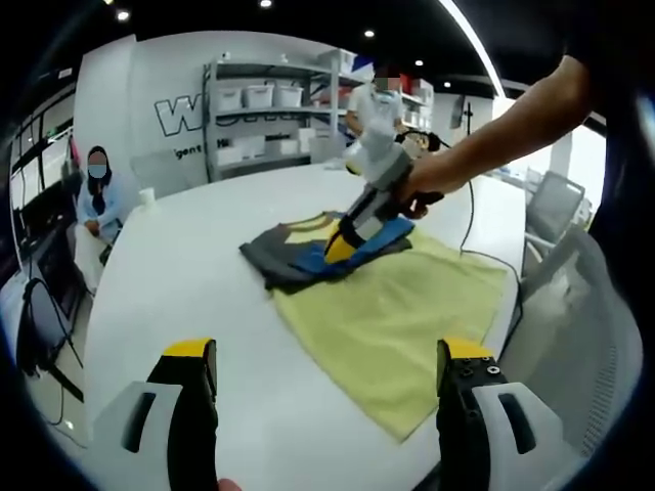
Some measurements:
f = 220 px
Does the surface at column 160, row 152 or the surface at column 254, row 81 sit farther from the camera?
The surface at column 254, row 81
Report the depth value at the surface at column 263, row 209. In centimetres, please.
58.6 cm
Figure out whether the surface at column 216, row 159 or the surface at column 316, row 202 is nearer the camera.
The surface at column 316, row 202
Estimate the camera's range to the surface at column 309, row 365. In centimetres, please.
19.8 cm
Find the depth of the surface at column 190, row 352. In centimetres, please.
7.9 cm
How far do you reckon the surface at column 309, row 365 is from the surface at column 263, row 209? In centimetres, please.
47.9 cm
